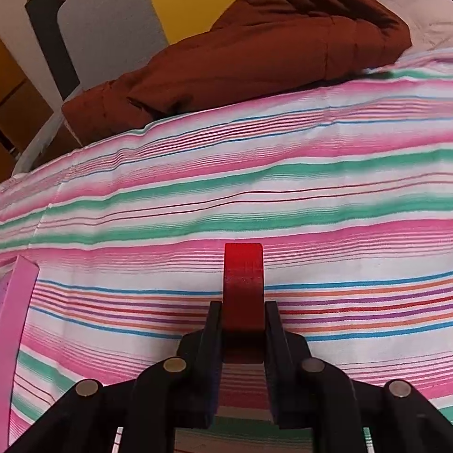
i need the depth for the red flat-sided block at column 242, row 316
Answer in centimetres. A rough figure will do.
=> approximately 10 cm
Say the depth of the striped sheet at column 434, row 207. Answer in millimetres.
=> approximately 165 mm
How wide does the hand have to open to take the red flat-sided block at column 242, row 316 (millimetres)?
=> approximately 15 mm
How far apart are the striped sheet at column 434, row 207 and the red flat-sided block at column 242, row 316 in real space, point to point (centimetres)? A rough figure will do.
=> approximately 15 cm
